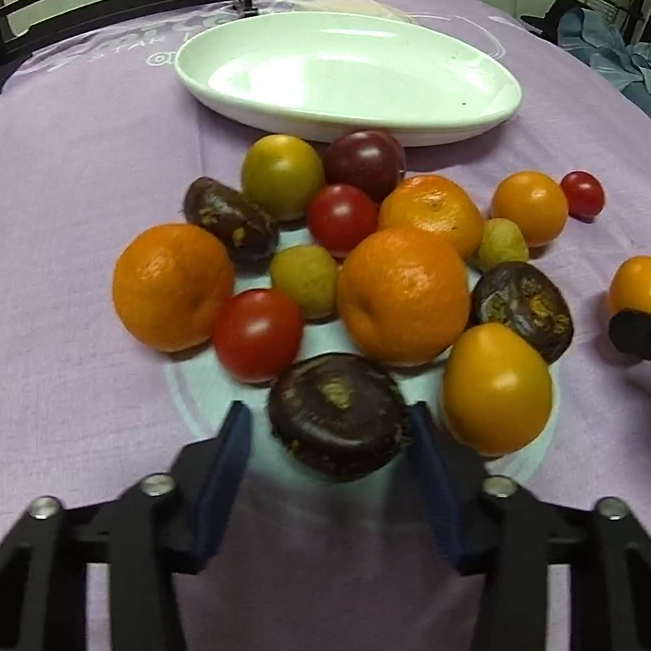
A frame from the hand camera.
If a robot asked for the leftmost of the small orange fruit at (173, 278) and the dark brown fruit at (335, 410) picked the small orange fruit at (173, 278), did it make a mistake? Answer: no
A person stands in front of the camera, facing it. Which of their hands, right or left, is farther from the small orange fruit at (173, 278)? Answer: left
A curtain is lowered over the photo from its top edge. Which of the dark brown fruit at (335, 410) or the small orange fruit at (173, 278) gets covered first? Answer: the small orange fruit
